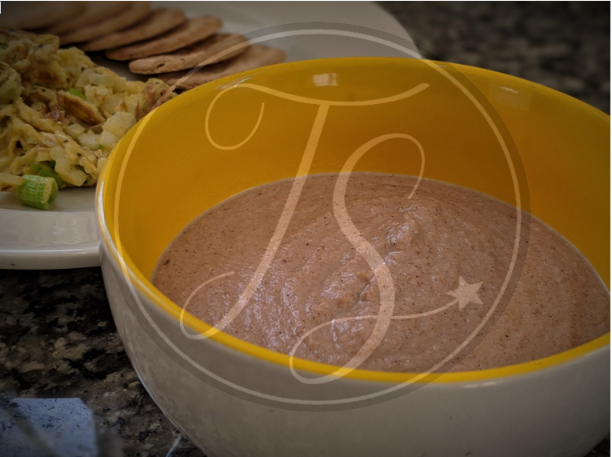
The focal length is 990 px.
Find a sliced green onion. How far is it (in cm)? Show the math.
Pixel: (38, 191)
Edges: (17, 189), (57, 194)
Span in the image = √((57 - 17)² + (194 - 189)²) = 40 px
Physical span ≈ 1.3 cm
Depth = focal length × physical span / span in the image = 990 × 1.3 / 40 = 32.2 cm
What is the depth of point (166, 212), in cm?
29.4
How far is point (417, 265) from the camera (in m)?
0.278
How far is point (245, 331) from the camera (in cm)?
25.7
